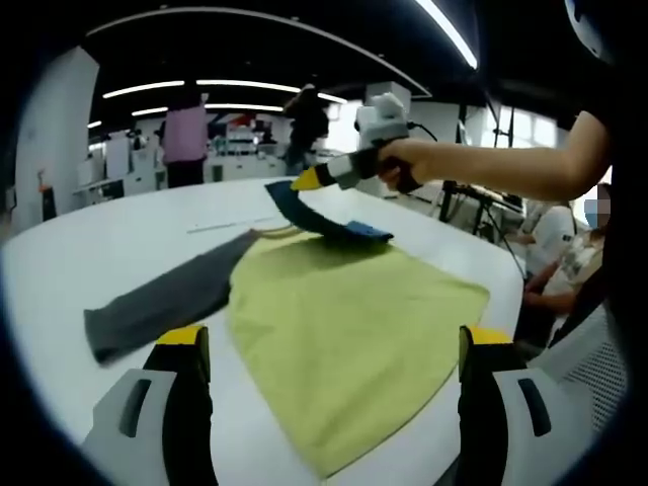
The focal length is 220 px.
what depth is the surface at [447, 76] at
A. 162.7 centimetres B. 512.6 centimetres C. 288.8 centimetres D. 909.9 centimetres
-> C.
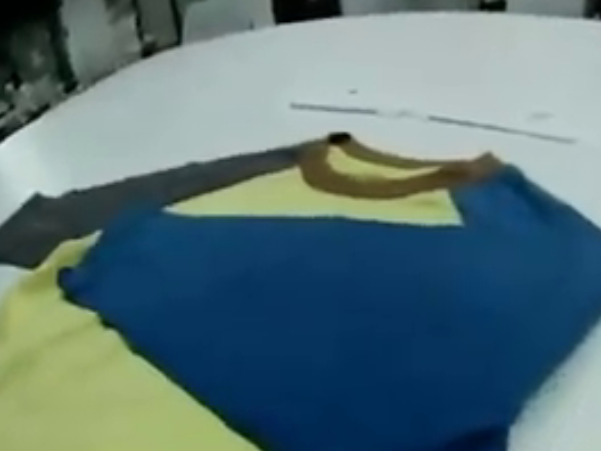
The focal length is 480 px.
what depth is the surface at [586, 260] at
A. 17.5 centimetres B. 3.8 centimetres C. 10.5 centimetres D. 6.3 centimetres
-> A.
